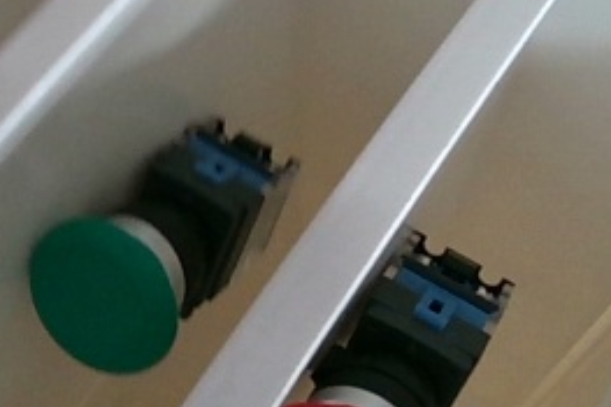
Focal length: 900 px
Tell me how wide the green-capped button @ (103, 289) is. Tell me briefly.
Just about 37 mm.

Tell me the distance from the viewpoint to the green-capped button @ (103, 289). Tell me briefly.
Close to 199 mm.

